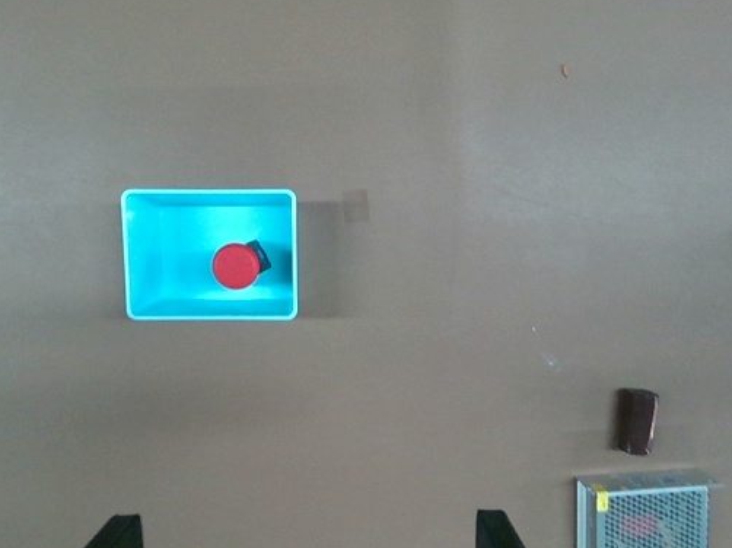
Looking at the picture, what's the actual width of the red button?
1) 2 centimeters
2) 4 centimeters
2) 4 centimeters
